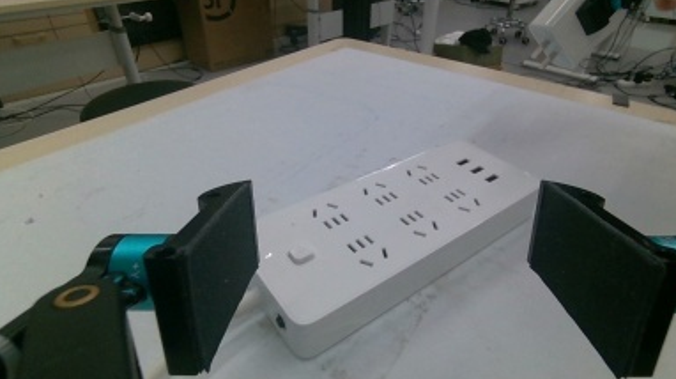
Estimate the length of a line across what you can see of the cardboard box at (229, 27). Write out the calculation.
Real size ≈ 54.9 cm
Edge pixels: (182, 30), (269, 25)
Size in the image = sqrt((269 - 182)^2 + (30 - 25)^2) = 87 px
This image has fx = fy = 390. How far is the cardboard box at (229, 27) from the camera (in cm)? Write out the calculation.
Distance = focal length * real size / size in the image = 390 * 54.9 / 87 = 246.1 cm
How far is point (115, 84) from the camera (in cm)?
214.9
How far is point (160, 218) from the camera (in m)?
0.29
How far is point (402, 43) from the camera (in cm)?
286.1
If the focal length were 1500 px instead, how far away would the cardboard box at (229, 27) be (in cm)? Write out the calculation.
Distance = focal length * real size / size in the image = 1500 * 54.9 / 87 = 946.6 cm
